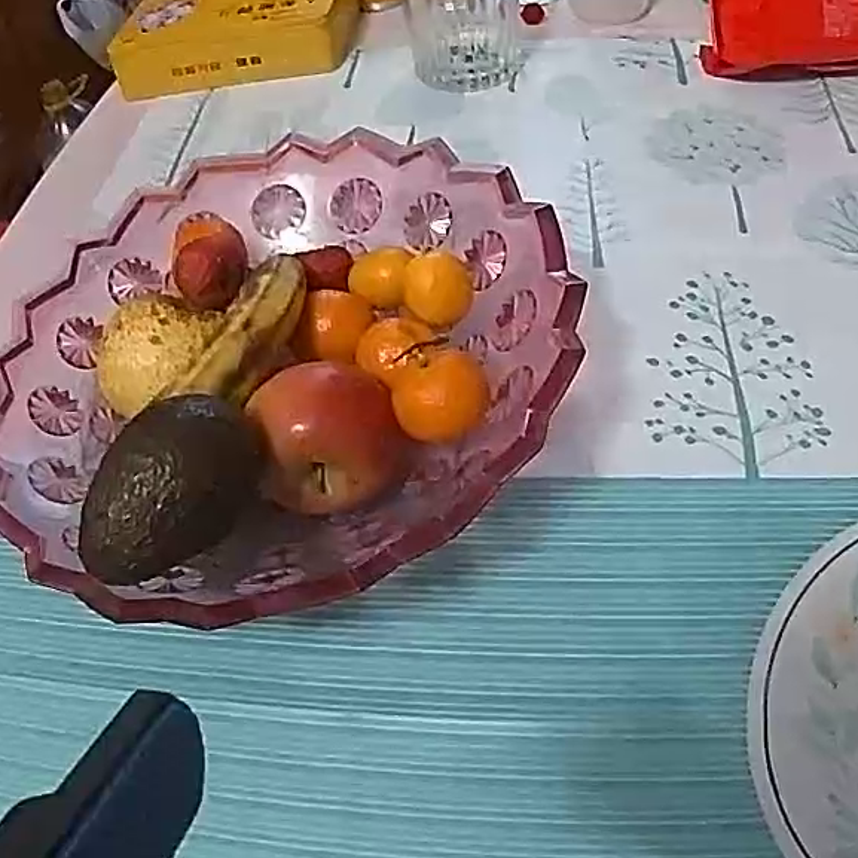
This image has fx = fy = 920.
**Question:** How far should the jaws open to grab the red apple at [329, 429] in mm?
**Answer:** 53 millimetres.

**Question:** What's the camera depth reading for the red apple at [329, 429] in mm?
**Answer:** 352 millimetres.

